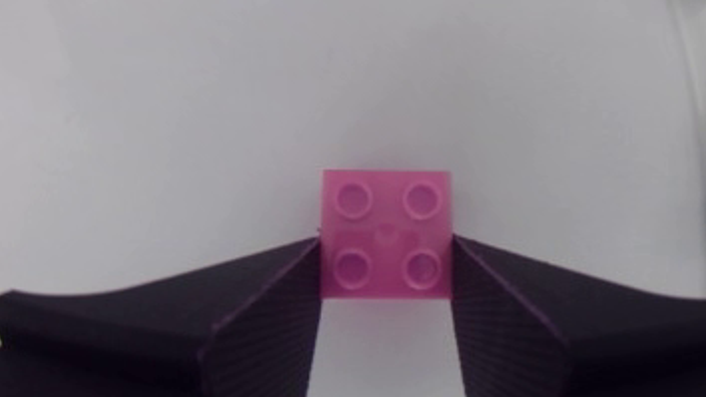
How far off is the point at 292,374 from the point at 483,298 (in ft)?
0.12

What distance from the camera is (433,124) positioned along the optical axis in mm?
131

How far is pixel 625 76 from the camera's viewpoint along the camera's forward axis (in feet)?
0.43

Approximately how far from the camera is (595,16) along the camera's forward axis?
13.6 centimetres

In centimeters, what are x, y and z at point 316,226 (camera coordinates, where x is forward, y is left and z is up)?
(12.7, 1.0, -0.8)

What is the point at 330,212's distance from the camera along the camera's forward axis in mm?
106

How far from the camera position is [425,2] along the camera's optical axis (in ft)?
0.45

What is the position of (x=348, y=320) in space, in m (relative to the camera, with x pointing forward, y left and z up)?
(0.123, 0.002, -0.034)

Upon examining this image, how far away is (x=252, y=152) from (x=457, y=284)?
0.07m

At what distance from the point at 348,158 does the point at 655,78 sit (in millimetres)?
113

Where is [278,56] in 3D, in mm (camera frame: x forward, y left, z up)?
(135, 24, 44)

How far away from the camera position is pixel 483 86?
133 millimetres

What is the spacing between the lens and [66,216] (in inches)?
5.06

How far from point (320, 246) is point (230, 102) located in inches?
2.27

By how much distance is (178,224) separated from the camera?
128 mm

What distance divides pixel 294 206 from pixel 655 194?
0.12 m

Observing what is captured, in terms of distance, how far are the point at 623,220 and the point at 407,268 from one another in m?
0.08

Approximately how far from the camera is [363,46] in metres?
0.14
